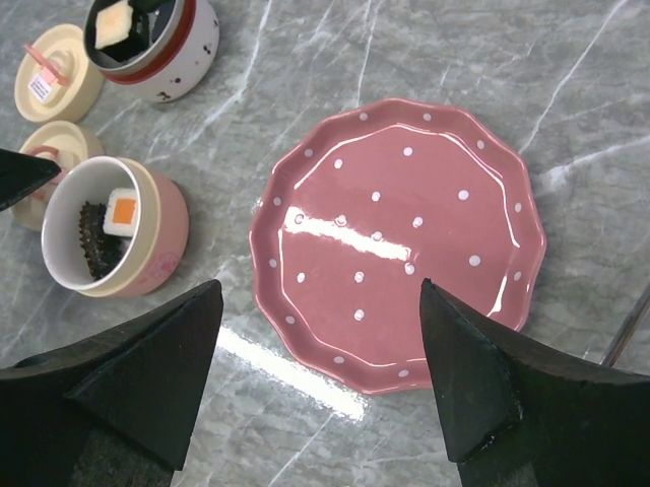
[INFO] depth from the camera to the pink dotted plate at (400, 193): 0.277 m
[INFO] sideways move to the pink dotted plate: Right: 0.051 m
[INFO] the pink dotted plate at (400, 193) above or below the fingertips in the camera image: Above
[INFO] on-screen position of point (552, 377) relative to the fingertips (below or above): Below
